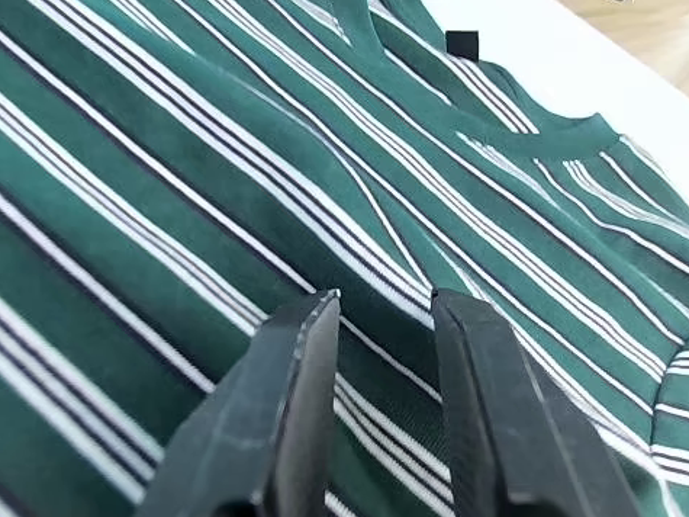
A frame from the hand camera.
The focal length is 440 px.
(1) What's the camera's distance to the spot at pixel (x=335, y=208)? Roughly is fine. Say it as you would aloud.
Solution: thirteen centimetres
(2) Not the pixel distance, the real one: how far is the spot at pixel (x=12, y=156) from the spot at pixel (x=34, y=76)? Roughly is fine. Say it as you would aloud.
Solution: three centimetres
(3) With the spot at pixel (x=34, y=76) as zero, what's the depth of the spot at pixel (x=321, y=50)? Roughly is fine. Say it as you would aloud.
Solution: seven centimetres
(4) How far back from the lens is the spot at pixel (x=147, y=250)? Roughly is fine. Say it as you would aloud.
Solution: twelve centimetres
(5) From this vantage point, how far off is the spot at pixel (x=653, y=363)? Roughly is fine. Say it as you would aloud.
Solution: fifteen centimetres
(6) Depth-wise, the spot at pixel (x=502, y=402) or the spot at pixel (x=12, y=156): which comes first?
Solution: the spot at pixel (x=502, y=402)
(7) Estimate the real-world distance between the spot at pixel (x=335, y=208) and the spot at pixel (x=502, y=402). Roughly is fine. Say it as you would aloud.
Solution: eight centimetres
